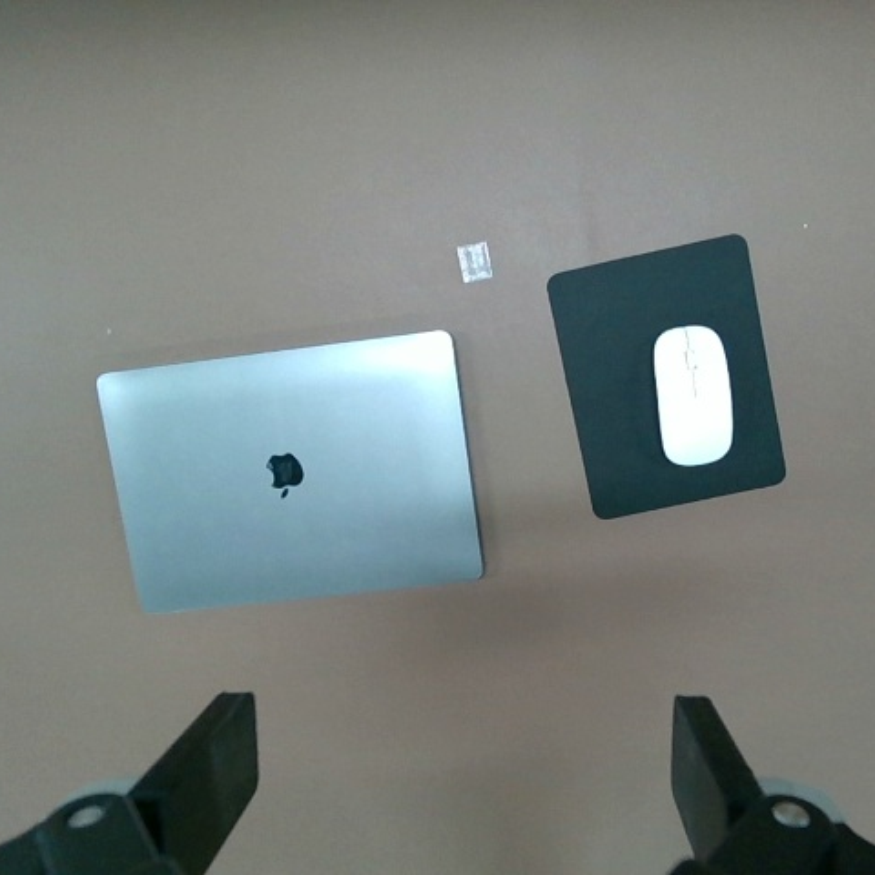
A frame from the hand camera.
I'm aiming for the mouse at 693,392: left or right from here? Right.
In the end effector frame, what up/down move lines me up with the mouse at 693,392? 2.7 in up.
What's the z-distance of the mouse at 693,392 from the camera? About 22.3 in.
